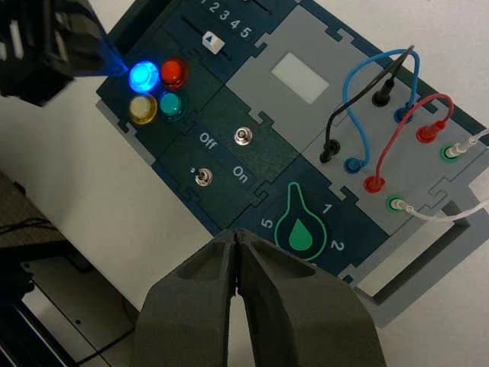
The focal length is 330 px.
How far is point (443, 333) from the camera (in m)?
0.315
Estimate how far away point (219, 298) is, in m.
0.078
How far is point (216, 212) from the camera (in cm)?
30.6
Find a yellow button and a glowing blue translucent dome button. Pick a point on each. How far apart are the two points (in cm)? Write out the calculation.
Yellow button: pixel (144, 102), depth ≈ 32.7 cm
Glowing blue translucent dome button: pixel (144, 74), depth ≈ 32.9 cm
Difference in the image plane ≈ 2.9 cm
Depth difference = 32.9 - 32.7 = 0.2 cm
Straight-line distance = √(difference in the image plane² + depth difference²) = √(2.9² + 0.2²) = 2.9 cm
